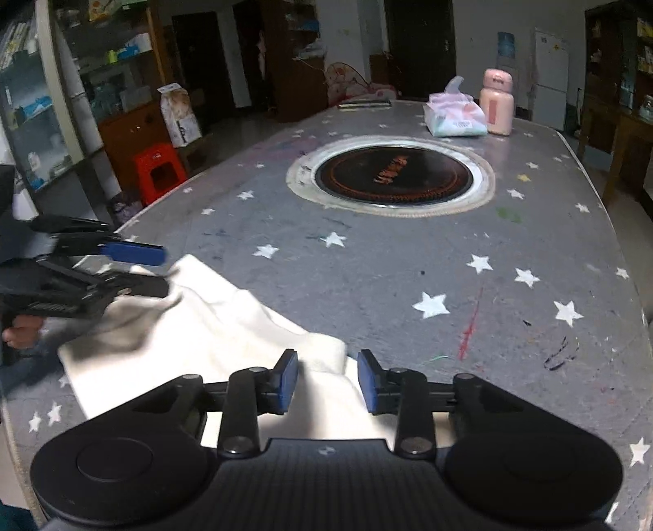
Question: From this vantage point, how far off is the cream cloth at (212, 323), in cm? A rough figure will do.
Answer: About 20 cm.

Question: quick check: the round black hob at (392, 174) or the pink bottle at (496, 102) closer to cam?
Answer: The round black hob.

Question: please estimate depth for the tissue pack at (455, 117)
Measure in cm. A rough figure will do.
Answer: About 49 cm.

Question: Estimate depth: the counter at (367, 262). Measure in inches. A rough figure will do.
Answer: About 11 in.

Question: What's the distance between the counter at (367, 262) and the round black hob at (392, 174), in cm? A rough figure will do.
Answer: About 21 cm.

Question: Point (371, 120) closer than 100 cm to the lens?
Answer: Yes.

